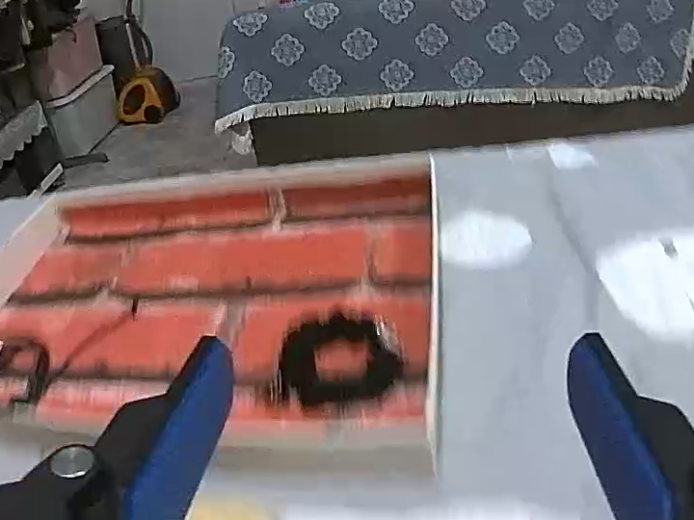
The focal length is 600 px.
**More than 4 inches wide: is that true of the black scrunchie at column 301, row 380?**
no

